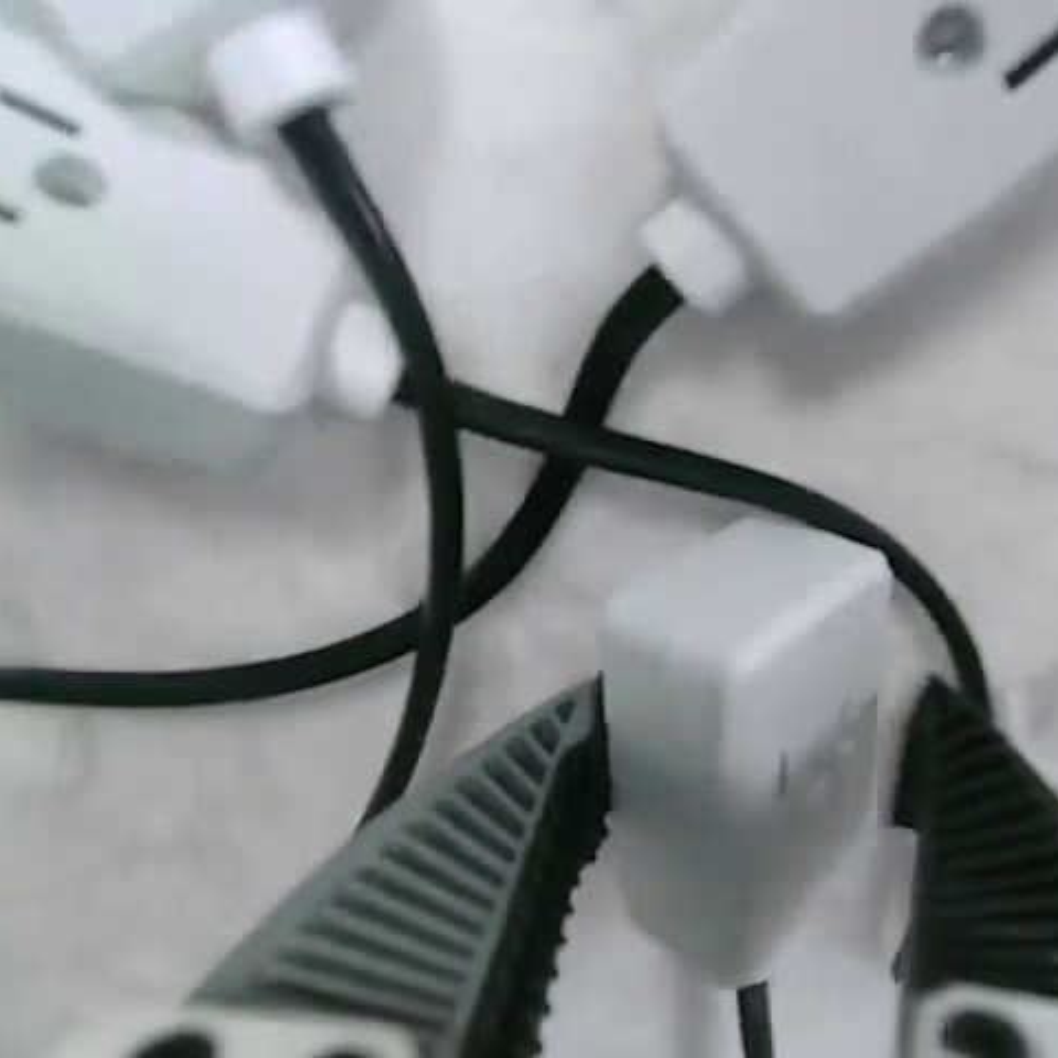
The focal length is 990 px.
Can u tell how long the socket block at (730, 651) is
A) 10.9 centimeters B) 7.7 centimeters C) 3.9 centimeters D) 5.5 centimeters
D)
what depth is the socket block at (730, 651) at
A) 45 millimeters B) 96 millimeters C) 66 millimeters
B)
